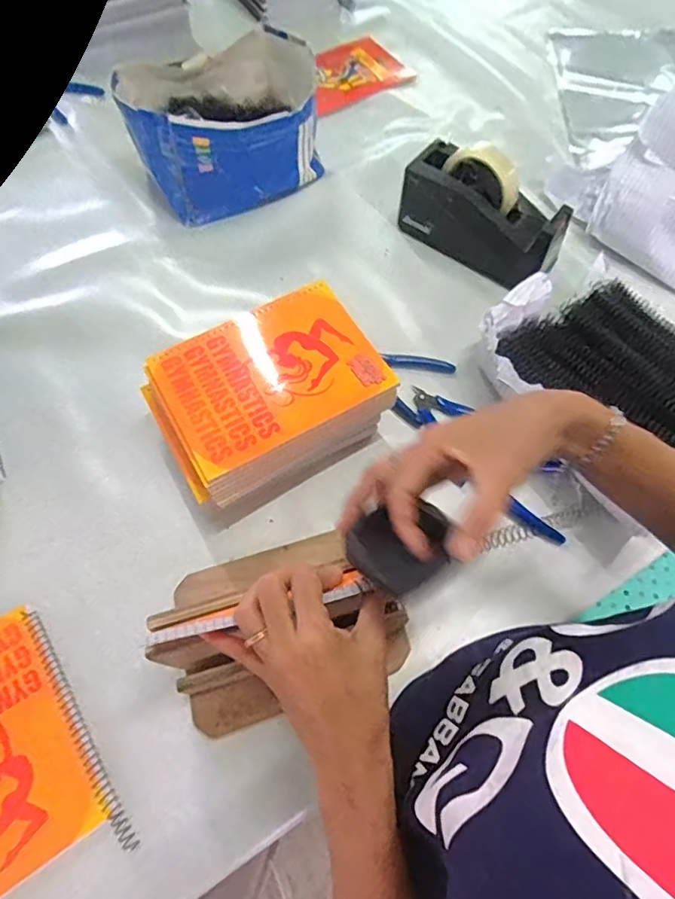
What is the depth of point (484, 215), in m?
0.618
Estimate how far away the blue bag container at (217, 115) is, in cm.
70.6
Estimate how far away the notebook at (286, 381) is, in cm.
50.9
